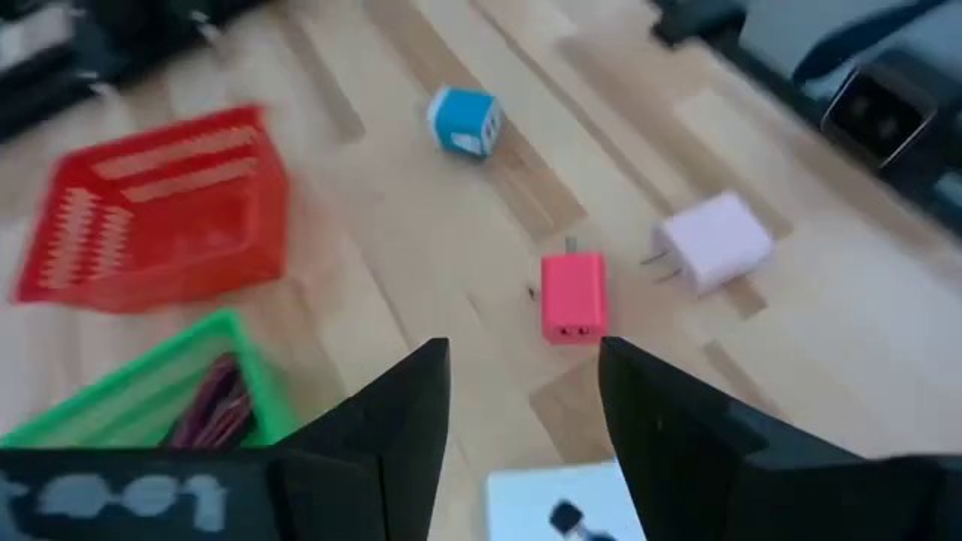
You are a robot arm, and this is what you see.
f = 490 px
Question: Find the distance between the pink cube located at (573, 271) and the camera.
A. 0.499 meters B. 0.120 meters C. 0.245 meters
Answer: C

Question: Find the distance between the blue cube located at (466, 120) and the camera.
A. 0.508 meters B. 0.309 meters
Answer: B

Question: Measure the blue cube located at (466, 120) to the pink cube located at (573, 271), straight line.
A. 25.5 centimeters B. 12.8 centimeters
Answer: B

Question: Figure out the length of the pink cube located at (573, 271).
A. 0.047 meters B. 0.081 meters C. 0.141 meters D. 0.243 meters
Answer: A

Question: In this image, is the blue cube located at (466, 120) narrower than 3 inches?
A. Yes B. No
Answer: A

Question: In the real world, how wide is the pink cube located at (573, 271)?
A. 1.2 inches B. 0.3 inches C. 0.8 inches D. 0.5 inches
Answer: A

